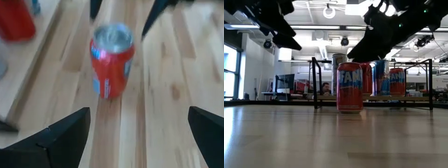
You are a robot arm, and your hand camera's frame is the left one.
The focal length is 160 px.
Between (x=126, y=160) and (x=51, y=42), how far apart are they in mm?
292

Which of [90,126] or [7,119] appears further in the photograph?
[90,126]

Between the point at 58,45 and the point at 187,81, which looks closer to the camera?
the point at 187,81

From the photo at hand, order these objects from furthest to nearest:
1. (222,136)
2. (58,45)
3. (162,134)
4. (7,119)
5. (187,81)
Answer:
1. (58,45)
2. (187,81)
3. (162,134)
4. (7,119)
5. (222,136)

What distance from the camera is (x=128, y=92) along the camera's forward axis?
0.313 meters

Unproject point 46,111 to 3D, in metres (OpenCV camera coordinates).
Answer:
(-0.111, 0.046, 0.285)

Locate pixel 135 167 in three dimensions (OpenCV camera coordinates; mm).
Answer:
(36, 127, 240)

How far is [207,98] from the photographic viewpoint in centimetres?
31.4

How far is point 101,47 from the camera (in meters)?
0.209

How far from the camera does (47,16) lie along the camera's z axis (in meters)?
0.357

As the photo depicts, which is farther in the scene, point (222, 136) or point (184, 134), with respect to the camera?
point (184, 134)

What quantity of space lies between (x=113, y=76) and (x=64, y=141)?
170mm

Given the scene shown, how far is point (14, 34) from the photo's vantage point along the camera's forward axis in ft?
0.948

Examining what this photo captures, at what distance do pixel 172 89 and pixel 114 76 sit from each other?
5.85 inches

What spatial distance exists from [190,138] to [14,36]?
35.1 centimetres

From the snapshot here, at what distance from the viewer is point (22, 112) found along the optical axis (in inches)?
11.07

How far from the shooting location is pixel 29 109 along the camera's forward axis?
28.5cm

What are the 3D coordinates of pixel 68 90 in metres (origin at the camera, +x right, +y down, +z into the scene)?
(-0.080, 0.012, 0.309)

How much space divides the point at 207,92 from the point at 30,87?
0.350 metres

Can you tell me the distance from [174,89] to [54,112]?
0.758 ft

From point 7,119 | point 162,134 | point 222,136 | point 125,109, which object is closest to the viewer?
point 222,136

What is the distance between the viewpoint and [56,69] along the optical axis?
33.4 cm

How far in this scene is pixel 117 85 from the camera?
257mm
